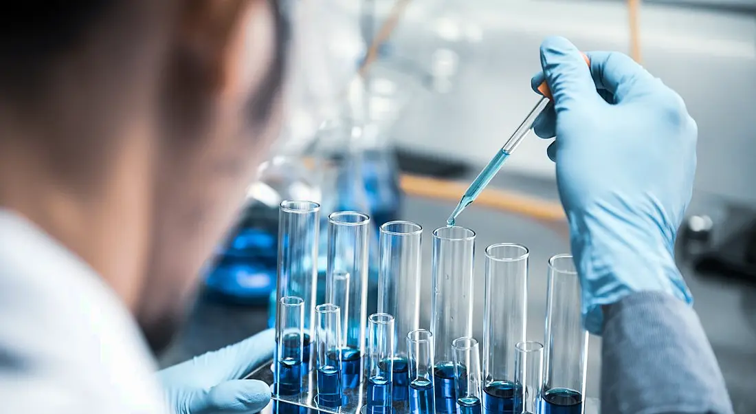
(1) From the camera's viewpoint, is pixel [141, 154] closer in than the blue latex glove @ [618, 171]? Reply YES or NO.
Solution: YES
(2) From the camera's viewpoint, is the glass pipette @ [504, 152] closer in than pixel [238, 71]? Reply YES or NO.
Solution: NO
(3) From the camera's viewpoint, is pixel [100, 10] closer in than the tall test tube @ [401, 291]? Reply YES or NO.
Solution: YES
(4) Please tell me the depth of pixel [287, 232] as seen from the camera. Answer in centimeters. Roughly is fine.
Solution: roughly 86 cm
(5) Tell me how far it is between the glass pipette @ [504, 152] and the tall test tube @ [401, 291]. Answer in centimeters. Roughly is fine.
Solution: roughly 12 cm
